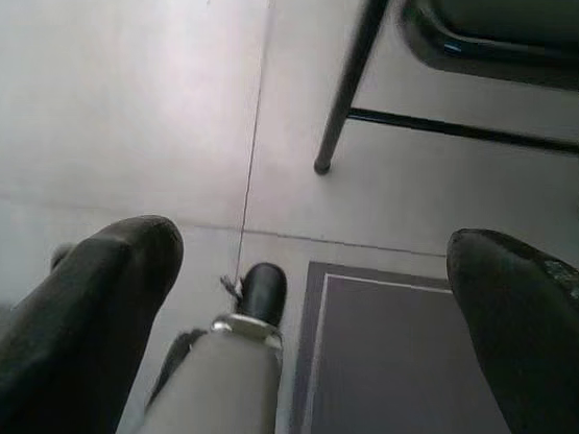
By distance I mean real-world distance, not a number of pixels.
The spot at pixel 114,53 and the spot at pixel 292,385 sit about 578mm from each other.
Seen from the camera, the spot at pixel 343,298 lies at a depth of 646mm.
Checking the spot at pixel 292,385 against the spot at pixel 215,412, the farther from the camera turns out to be the spot at pixel 292,385.
As far as I can tell, the spot at pixel 80,223 is 647mm from the camera.
The spot at pixel 46,329 and the spot at pixel 343,298 sit about 610mm from each other.
The image puts the spot at pixel 46,329 at a depth of 57mm.
Seen from the camera, of the spot at pixel 117,302 and the spot at pixel 114,53 the further one is the spot at pixel 114,53.
The real-world distance between the spot at pixel 117,302 and the spot at pixel 215,412 is approximately 157mm.
